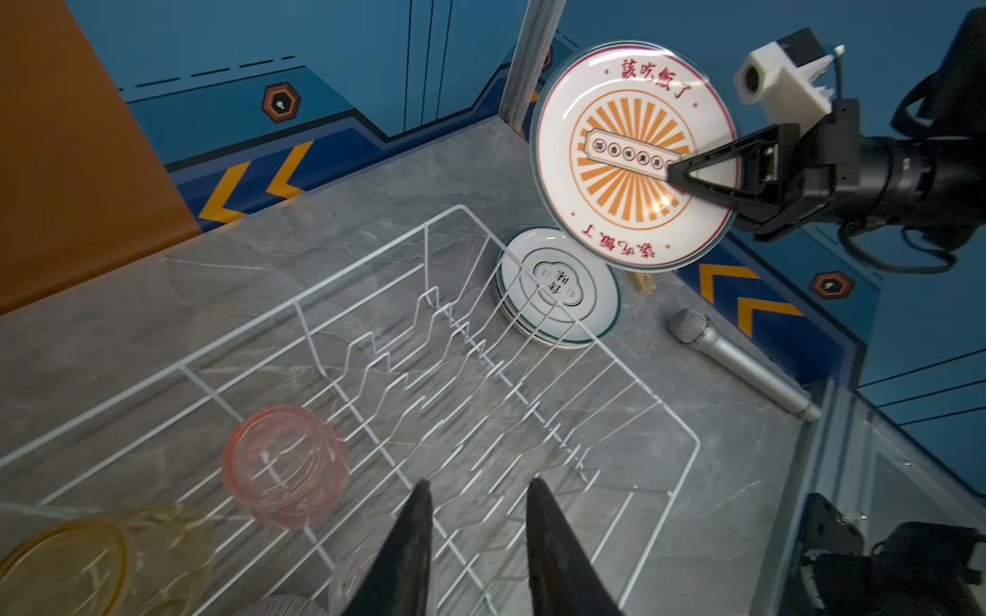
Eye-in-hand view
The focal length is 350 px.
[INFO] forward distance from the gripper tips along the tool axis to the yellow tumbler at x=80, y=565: 5.0 cm.
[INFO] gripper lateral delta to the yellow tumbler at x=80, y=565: Left 21.7 cm.
